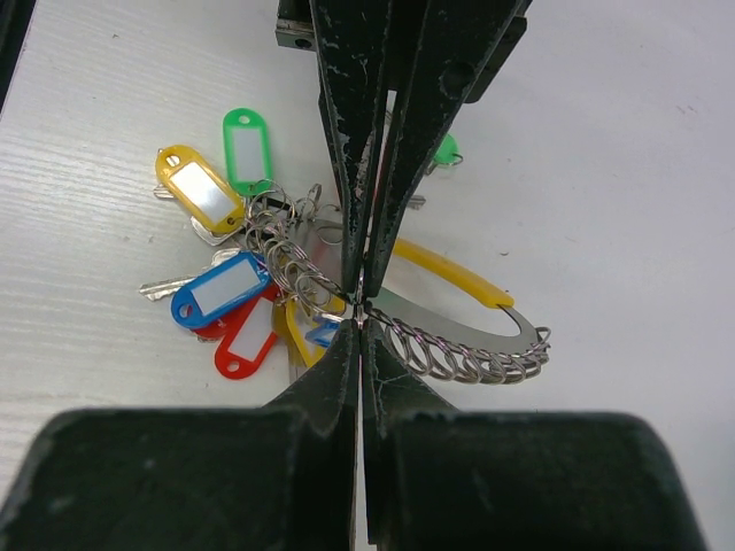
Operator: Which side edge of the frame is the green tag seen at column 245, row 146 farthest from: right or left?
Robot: right
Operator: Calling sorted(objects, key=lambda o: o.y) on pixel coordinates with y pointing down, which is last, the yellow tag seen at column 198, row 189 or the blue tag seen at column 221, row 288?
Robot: the blue tag
